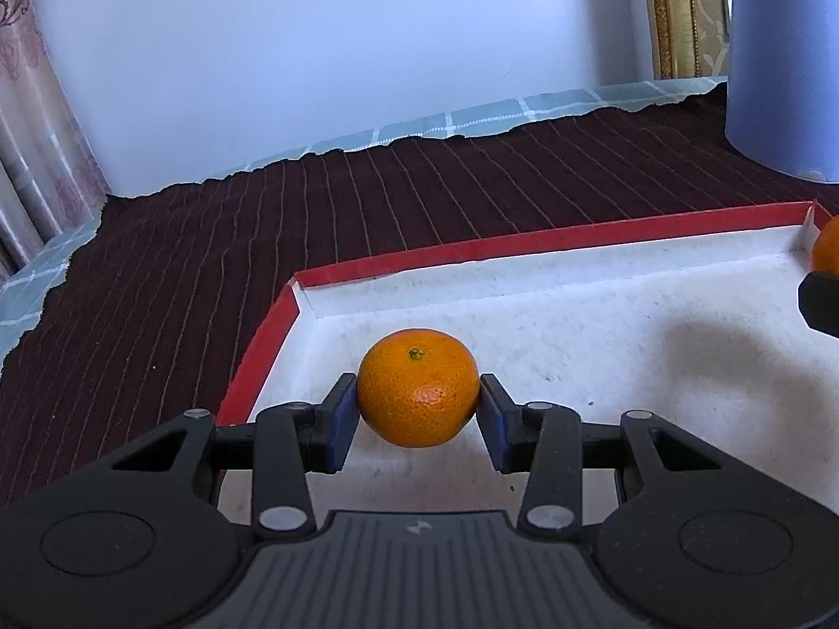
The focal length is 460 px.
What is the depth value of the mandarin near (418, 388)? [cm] 13.2
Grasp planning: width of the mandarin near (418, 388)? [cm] 3.8
